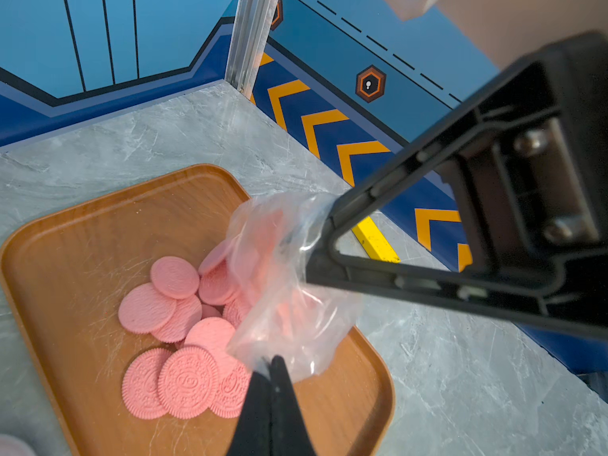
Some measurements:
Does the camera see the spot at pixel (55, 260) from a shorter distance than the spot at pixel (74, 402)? Nope.
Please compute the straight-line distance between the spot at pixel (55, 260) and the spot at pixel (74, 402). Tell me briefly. Just about 105 mm.
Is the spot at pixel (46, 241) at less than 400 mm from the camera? Yep.
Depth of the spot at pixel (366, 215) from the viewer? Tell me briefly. That's 90 mm.
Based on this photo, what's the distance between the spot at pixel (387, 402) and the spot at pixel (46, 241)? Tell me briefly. Roughly 328 mm in a straight line.
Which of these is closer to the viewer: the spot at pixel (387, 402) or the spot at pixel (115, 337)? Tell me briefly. The spot at pixel (115, 337) is closer.
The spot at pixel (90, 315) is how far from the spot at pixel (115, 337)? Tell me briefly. Estimated: 26 mm.
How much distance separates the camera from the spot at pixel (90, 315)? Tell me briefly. Roughly 193 mm.
